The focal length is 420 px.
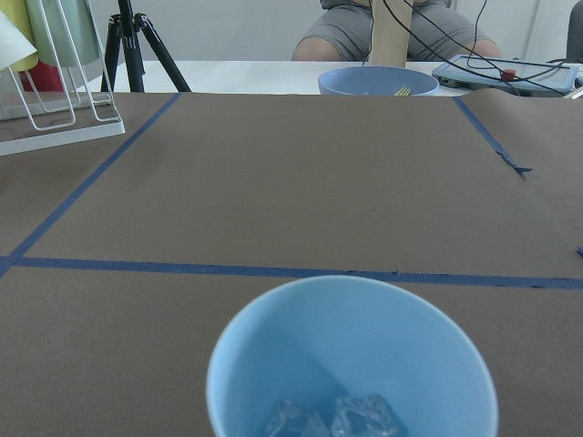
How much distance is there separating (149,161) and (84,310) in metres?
0.212

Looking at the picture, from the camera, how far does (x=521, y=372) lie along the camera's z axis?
21.7 cm

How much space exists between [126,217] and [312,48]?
106.9 centimetres

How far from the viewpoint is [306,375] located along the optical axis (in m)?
0.162

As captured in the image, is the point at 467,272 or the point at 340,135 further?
the point at 340,135

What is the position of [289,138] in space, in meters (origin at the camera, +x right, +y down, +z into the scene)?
(-0.003, -0.093, 0.481)

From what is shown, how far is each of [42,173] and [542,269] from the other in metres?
0.441

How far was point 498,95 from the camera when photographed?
1.931 feet

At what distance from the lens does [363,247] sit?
1.011ft

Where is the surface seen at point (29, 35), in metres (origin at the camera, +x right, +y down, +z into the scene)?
(-0.288, -0.203, 0.461)

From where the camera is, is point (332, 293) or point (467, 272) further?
point (467, 272)

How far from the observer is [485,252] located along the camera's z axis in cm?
30.1

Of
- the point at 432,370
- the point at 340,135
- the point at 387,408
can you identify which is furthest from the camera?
the point at 340,135

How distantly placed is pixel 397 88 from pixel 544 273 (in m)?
0.556

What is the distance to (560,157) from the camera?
1.414ft

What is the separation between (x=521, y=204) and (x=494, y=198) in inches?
0.84

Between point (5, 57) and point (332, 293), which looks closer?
point (332, 293)

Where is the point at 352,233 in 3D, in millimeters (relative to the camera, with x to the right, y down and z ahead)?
(46, 10, 323)

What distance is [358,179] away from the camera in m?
0.397

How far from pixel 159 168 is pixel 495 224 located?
0.308 metres

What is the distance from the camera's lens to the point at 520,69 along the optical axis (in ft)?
3.307

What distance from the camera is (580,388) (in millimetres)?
208

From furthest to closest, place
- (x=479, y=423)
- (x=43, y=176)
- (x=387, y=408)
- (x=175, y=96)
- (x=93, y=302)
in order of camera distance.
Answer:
1. (x=175, y=96)
2. (x=43, y=176)
3. (x=93, y=302)
4. (x=387, y=408)
5. (x=479, y=423)
